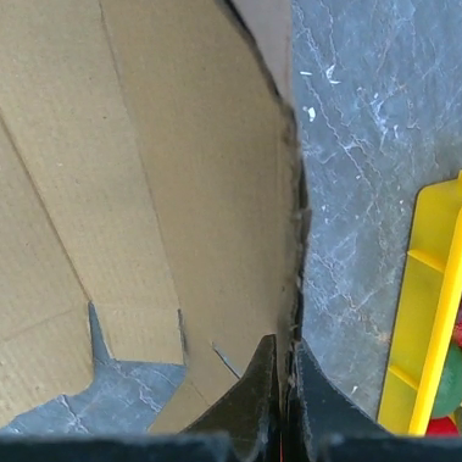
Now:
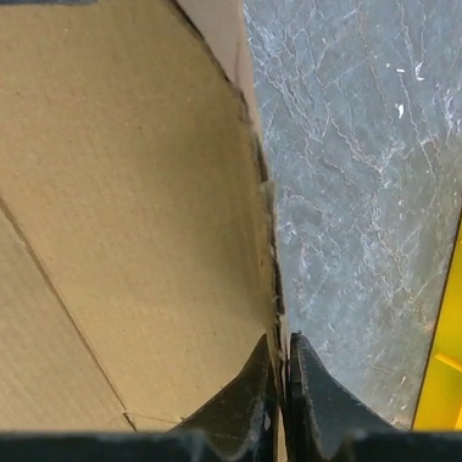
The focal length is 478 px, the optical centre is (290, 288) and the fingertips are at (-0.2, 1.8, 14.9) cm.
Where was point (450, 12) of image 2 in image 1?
[367, 14]
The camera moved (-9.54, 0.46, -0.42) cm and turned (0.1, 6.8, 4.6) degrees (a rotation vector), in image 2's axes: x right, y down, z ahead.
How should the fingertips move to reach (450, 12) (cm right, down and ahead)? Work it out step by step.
Same point in image 1: (367, 14)
Lens distortion: small
Without the rotation = (367, 14) rotated by (-0.1, -6.8, -4.6) degrees = (288, 15)
Parallax in x = 288 - 450 = -162 px
Pixels from centre = 288 - 290 = -2 px
Depth = (focal length * move right - pixels from centre * move ahead) / parallax = (478 * (-9.54) - (-2) * (-0.42)) / (-162) = (-4560.12 - 0.84) / (-162) = -4560.96 / (-162) = 28.2 cm
Right of the camera: about 9.5 cm
Down from the camera: about -16.5 cm
Offset = (right, down, depth) - fingertips = (9.5, -16.5, 28.2) - (-0.2, 1.8, 14.9) = (9.7, -18.3, 13.3) cm
Between the fingers? no
